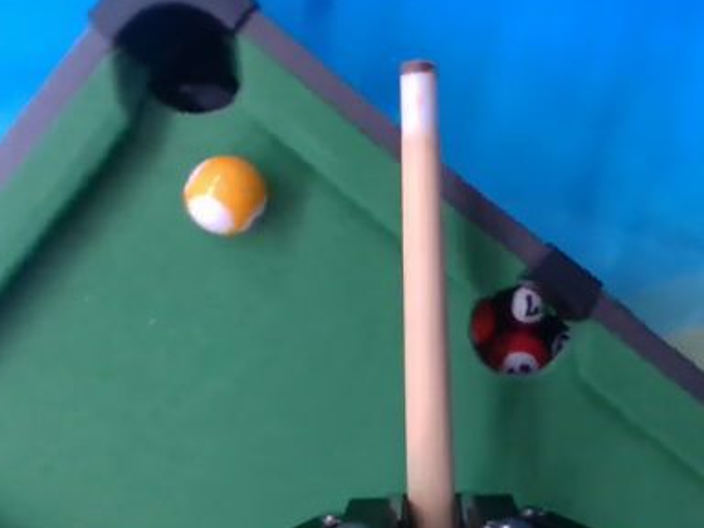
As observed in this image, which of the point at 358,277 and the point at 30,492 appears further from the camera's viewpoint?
the point at 30,492

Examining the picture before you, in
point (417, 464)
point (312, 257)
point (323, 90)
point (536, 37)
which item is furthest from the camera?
point (536, 37)

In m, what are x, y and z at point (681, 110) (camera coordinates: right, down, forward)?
(0.128, -0.060, 0.312)

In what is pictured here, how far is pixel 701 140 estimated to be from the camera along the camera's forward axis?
31.4cm

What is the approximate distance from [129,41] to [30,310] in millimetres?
98

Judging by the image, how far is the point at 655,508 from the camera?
291mm

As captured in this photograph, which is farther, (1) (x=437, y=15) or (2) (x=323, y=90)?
(1) (x=437, y=15)

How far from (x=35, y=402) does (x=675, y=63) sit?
26.5cm

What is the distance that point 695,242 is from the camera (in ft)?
1.059

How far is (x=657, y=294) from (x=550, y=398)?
0.079 m

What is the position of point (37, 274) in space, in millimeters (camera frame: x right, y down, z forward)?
(-104, 4, 292)

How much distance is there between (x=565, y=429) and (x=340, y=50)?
0.165m

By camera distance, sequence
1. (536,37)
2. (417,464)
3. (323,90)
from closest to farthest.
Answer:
1. (417,464)
2. (323,90)
3. (536,37)

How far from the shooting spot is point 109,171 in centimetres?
28.1

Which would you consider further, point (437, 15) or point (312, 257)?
point (437, 15)

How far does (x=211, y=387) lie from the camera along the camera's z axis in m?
0.296

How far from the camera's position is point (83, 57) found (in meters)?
0.258

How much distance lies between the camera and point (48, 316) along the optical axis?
0.968 ft

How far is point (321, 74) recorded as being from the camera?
257 mm

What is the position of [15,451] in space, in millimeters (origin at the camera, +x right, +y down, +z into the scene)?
(-118, 67, 309)

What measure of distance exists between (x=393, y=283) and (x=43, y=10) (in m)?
0.170

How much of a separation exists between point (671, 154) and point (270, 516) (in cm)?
20.6

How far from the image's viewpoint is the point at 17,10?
32.8 cm
